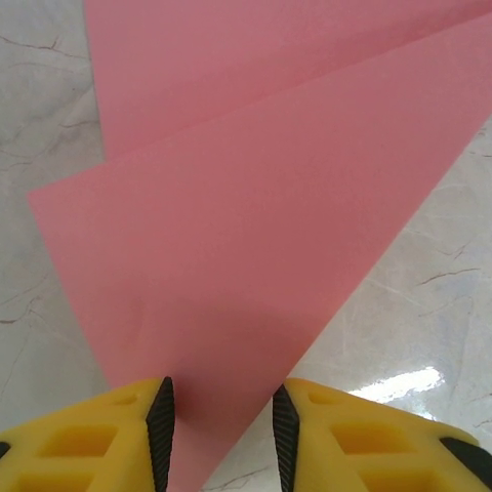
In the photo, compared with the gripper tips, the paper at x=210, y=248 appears higher.
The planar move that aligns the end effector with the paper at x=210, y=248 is 3 mm left and 23 mm up.
